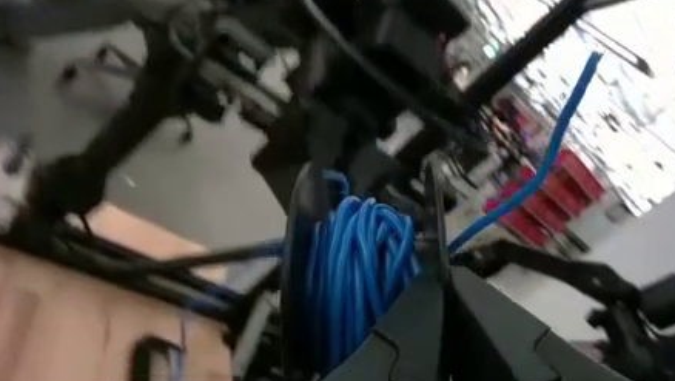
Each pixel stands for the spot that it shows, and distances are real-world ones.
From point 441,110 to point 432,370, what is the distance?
0.890 ft

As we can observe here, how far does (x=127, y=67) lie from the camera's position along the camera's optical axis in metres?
2.87

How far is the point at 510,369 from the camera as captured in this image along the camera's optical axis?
60mm

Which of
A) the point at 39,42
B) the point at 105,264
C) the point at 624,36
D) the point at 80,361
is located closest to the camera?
the point at 80,361

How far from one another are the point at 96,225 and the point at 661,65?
14.976 ft

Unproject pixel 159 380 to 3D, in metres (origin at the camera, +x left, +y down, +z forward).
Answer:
(0.262, 0.282, 0.763)

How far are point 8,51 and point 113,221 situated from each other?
1.82 m

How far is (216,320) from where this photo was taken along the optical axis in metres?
0.94

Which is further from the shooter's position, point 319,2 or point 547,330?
point 319,2

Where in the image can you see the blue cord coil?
(350, 267)

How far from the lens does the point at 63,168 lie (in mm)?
727

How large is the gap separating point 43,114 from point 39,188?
1.63 meters

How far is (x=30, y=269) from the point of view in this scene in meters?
0.75

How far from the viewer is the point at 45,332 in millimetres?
702

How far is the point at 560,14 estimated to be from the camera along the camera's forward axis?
0.69 m

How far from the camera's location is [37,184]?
0.79 metres

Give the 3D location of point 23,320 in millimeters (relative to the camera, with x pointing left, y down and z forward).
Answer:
(410, 171, 695)

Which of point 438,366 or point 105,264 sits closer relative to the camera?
point 438,366
